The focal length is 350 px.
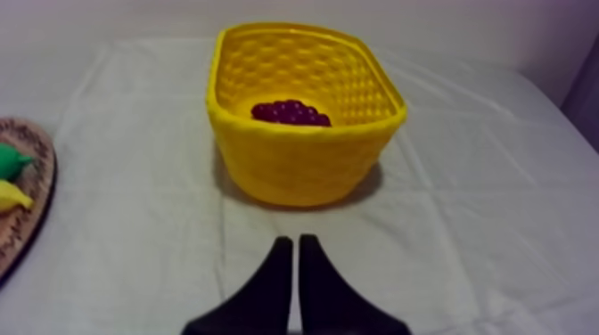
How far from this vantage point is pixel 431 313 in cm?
27.5

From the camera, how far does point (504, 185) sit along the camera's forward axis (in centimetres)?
41.4

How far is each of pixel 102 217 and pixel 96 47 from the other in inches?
16.18

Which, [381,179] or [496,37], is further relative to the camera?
[496,37]

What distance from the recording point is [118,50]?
0.531 m

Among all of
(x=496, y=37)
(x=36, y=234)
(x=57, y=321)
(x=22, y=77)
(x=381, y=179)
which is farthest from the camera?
(x=496, y=37)

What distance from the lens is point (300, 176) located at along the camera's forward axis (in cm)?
29.9

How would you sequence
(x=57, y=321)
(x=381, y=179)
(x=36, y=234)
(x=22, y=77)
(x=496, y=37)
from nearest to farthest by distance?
(x=57, y=321) → (x=36, y=234) → (x=381, y=179) → (x=22, y=77) → (x=496, y=37)

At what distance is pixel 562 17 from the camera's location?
0.635 metres

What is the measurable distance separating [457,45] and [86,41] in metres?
0.767

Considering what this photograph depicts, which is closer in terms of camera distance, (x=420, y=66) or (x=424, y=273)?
(x=424, y=273)

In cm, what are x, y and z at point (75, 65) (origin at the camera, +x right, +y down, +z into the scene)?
(-40.8, -18.1, 48.7)

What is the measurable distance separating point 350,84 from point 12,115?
502 mm

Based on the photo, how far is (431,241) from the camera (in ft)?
1.095

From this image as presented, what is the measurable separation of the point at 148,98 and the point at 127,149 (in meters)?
0.106

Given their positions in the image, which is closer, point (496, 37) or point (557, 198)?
point (557, 198)

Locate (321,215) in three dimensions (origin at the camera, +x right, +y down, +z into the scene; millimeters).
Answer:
(12, 46, 342)

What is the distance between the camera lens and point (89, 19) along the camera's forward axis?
510 millimetres

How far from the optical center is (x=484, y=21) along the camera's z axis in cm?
63.6

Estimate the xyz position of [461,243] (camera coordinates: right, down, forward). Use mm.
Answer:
(161, 79, 336)

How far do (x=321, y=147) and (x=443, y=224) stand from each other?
17.6 cm

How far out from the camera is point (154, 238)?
0.964 feet

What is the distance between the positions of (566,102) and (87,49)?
1248 millimetres
